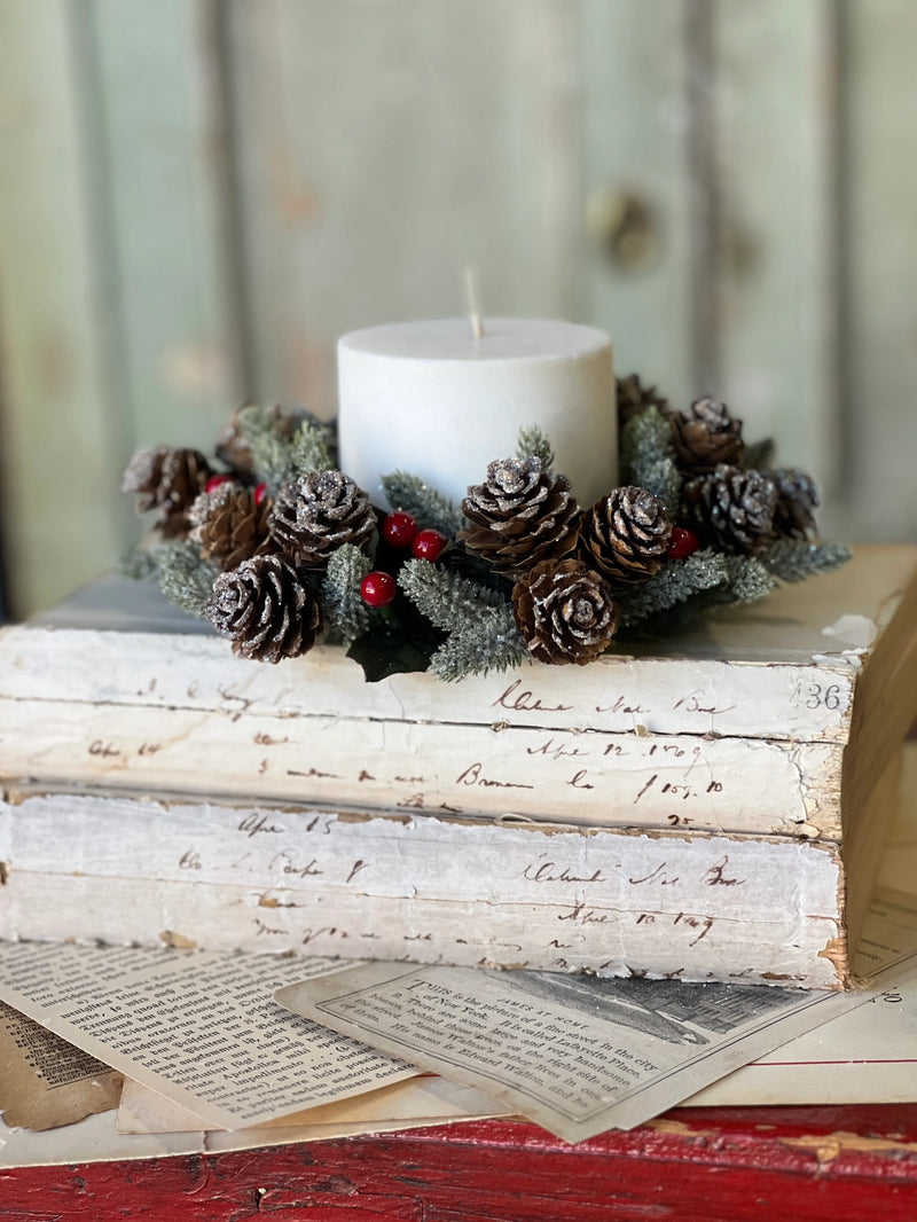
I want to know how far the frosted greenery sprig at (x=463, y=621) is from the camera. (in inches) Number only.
22.1
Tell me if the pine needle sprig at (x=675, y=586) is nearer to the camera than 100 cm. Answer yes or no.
yes
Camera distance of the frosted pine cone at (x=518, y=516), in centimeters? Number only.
55.9
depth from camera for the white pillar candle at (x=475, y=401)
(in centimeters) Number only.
59.3
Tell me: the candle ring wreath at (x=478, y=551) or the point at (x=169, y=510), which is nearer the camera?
candle ring wreath at (x=478, y=551)
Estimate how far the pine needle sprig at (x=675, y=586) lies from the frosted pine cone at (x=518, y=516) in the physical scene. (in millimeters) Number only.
50
